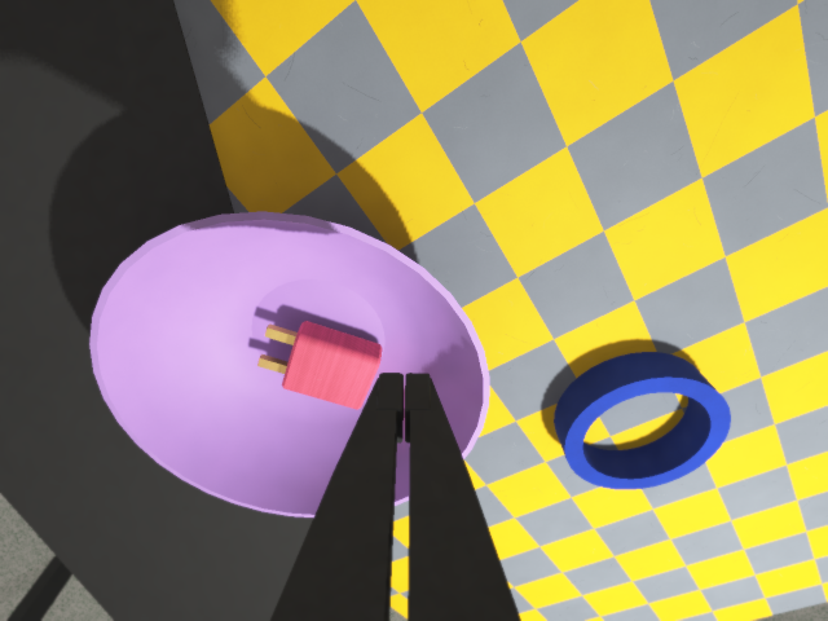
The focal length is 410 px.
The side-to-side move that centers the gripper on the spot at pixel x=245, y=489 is 96 millimeters left.
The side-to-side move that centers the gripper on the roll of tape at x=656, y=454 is 169 millimeters right.
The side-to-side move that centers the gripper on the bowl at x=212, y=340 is 111 millimeters left.
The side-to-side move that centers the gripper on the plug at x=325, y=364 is 45 millimeters left.
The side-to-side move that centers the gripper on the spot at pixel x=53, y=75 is 153 millimeters left.
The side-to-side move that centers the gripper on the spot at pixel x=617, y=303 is 119 millimeters right.
